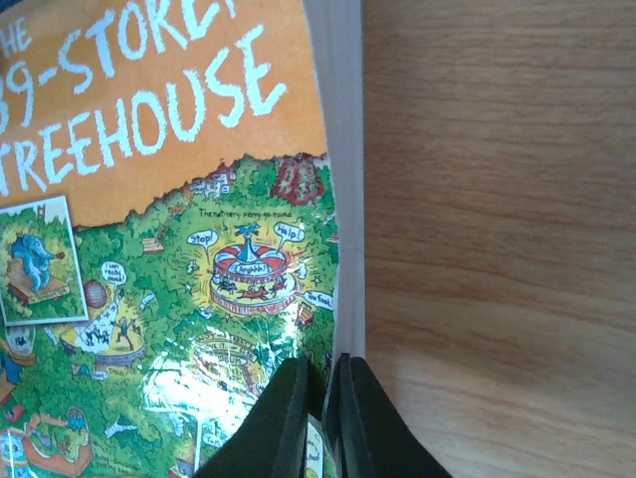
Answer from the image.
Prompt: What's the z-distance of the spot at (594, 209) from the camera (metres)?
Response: Approximately 0.087 m.

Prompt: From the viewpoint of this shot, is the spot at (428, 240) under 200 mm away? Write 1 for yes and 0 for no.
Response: 1

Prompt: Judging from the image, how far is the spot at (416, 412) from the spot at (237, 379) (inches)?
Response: Approximately 1.9 in.

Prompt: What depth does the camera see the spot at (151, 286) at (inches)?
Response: Approximately 4.3 in.

